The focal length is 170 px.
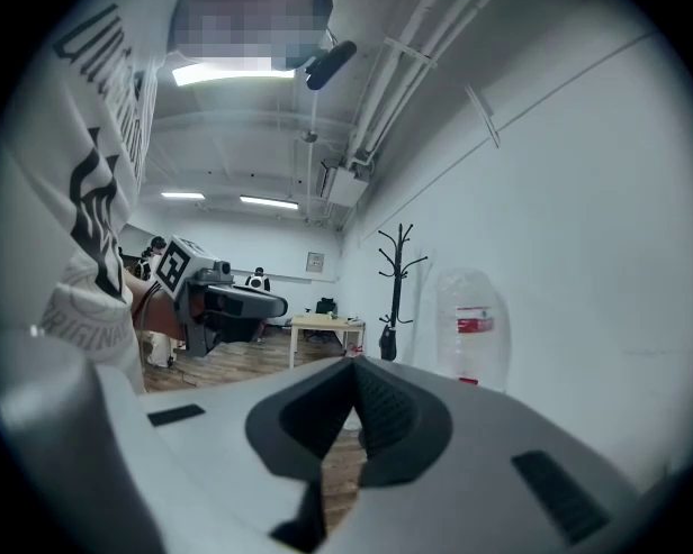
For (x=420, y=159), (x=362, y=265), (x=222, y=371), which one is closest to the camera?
(x=420, y=159)

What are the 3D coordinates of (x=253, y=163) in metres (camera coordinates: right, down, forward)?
(-1.834, -2.205, 2.712)

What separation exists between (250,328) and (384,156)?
284.7 centimetres

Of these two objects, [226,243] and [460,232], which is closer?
[460,232]

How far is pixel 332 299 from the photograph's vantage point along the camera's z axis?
4.756m

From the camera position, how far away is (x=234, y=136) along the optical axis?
198.8cm

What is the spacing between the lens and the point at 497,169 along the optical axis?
619 millimetres

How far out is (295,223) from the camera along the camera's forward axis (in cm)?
461.2

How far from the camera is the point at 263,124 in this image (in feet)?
5.941

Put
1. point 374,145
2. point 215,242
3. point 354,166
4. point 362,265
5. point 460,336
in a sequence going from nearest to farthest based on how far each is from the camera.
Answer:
point 460,336, point 374,145, point 354,166, point 362,265, point 215,242

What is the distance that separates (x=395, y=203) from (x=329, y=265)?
322.1 centimetres

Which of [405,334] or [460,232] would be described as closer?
[460,232]

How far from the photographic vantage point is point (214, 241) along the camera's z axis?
4.015 metres

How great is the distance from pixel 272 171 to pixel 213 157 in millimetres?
1274

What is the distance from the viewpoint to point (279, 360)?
2541 mm

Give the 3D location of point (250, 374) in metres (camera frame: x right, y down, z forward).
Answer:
(-1.276, 1.299, 1.919)

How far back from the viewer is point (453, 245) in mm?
965

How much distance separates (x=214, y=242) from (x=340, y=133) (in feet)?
13.993

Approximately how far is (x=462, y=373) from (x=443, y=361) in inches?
4.17

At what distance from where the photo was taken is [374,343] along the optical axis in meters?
2.022

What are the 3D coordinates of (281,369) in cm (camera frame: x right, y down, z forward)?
(-95.2, 135.5, 225.0)

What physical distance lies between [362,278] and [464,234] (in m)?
1.939

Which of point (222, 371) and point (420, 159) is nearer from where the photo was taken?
point (420, 159)
